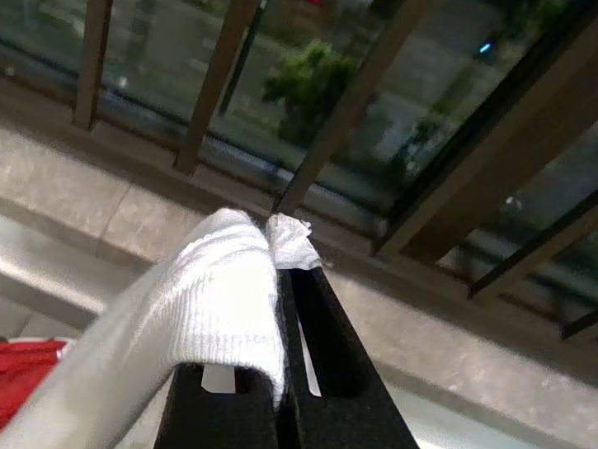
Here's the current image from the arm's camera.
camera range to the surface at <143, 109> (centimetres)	63.1
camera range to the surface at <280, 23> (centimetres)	52.0
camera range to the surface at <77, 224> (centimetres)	59.1
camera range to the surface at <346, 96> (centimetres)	53.2
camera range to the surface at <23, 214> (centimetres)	58.5
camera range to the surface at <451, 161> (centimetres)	58.0
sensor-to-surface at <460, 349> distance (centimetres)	70.5
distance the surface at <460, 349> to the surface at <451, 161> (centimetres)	25.8
